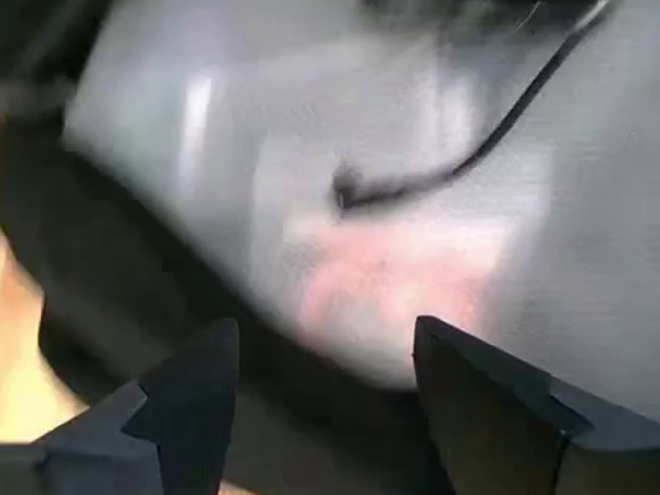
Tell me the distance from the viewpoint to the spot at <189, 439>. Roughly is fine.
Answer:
7 centimetres
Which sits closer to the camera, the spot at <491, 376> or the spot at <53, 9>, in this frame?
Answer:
The spot at <491, 376>
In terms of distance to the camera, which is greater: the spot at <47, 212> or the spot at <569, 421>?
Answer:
The spot at <47, 212>
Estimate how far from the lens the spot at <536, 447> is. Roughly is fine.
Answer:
7 centimetres
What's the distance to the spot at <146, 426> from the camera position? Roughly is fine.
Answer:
6 centimetres
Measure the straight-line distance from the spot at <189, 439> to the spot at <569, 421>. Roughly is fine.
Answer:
5 centimetres
